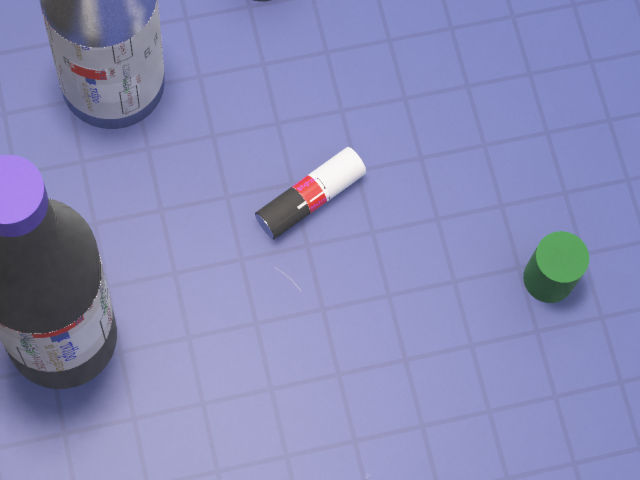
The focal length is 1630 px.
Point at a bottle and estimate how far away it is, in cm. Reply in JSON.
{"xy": [50, 284], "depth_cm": 72.6}
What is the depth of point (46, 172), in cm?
91.1
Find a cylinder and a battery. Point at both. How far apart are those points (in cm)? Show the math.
Cylinder: pixel (556, 267), depth ≈ 86.8 cm
Battery: pixel (310, 193), depth ≈ 89.7 cm
Offset across the image ≈ 13.7 cm
Depth offset = 89.7 - 86.8 = 2.9 cm
Total distance = √(offset across the image² + depth offset²) = √(13.7² + 2.9²) = 14.0 cm
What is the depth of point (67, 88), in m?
0.889
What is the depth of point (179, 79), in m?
0.933
